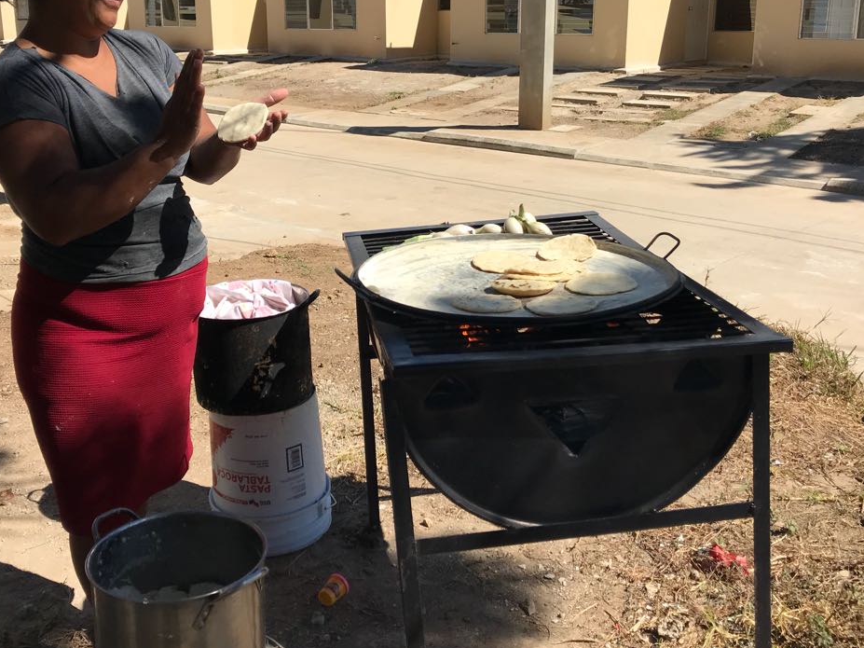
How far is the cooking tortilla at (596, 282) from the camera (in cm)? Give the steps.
Endpoints: (564, 284), (637, 284)
Physical span ~ 17.6 cm
Apparent span = 637 - 564 = 73 px
Focal length ~ 910 px
Depth = focal length * physical span / apparent span = 910 * 17.6 / 73 = 219.4 cm
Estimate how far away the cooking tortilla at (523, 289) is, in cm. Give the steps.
Endpoints: (489, 287), (556, 287)
Physical span ~ 15.8 cm
Apparent span = 556 - 489 = 67 px
Depth = focal length * physical span / apparent span = 910 * 15.8 / 67 = 214.6 cm
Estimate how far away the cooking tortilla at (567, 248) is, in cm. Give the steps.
Endpoints: (539, 246), (597, 250)
Physical span ~ 15.9 cm
Apparent span = sqrt((597 - 539)**2 + (250 - 246)**2) = 58 px
Depth = focal length * physical span / apparent span = 910 * 15.9 / 58 = 249.5 cm
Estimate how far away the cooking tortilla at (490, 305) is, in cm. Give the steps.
Endpoints: (449, 303), (522, 304)
Physical span ~ 16.5 cm
Apparent span = sqrt((522 - 449)**2 + (304 - 303)**2) = 73 px
Depth = focal length * physical span / apparent span = 910 * 16.5 / 73 = 205.7 cm
